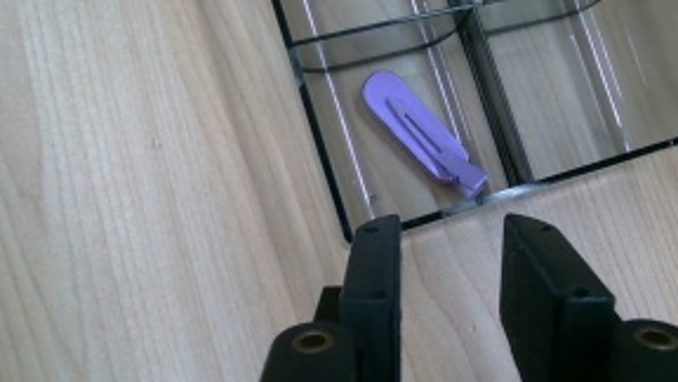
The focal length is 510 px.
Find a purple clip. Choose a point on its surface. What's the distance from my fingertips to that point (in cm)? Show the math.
Where the fingertips would meet: pixel (449, 251), depth ~ 11.2 cm
Purple clip: pixel (422, 126), depth ~ 17.5 cm
Ahead = object depth - fingertip depth = 17.5 - 11.2 = 6.3 cm
Right of the fingertips ~ -0.4 cm
Down from the fingertips ~ -3.9 cm
Total distance = sqrt(ahead**2 + right**2 + down**2) = sqrt(6.3**2 + (-0.4)**2 + (-3.9)**2) = 7.4 cm
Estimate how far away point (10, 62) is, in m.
0.157
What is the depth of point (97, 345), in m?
0.154
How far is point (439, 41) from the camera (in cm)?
18.3
